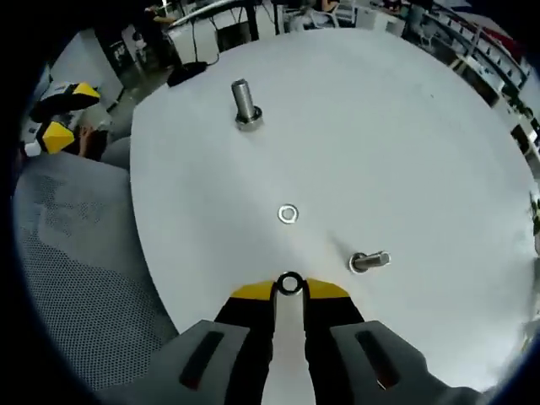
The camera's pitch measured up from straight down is 23°.
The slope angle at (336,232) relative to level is 0°.
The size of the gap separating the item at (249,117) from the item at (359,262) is 180 mm.
